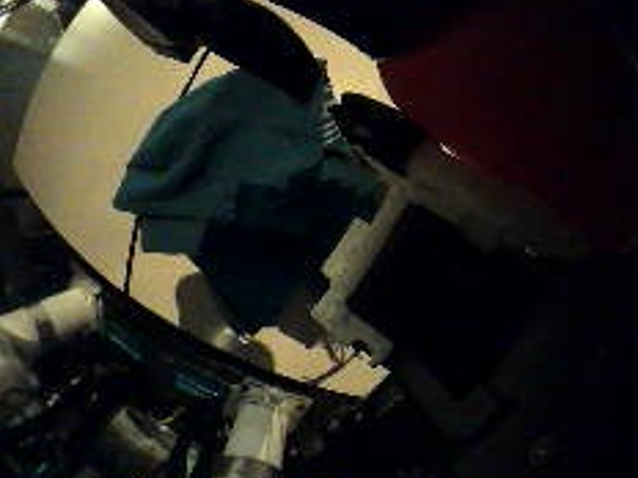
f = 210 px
Question: Compare the surface at [265, 122] with the surface at [191, 303]: which one is closer to the camera?
Answer: the surface at [265, 122]

Question: Camera-to-surface at [265, 331] range, in inches?
Answer: 10.1 inches

Question: Estimate how far from the lens the surface at [226, 108] is. I need it in inches.
Answer: 6.1 inches

Question: how far between the surface at [265, 122] and the surface at [265, 331]
I need it in inches.
Answer: 9.7 inches

Question: what depth is the surface at [356, 385] at
I need it in inches.
Answer: 10.4 inches

Question: For this image, determine the depth of the surface at [133, 152]. I need it in inches.
Answer: 8.7 inches

